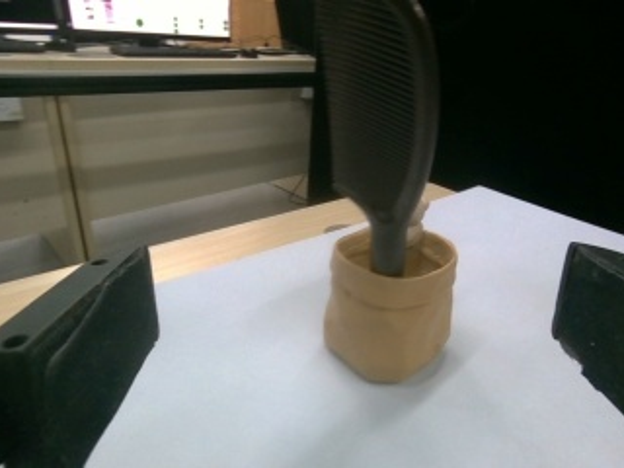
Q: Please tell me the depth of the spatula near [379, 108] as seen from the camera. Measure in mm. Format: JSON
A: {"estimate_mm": 167}
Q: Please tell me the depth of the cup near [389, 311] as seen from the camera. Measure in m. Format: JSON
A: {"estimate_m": 0.231}
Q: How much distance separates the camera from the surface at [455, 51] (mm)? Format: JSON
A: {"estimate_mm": 1148}
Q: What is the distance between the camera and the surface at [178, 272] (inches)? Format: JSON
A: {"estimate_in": 15.6}
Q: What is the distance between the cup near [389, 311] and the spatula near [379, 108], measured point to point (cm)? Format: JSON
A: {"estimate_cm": 11.2}
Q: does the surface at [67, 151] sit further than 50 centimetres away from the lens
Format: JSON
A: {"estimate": true}
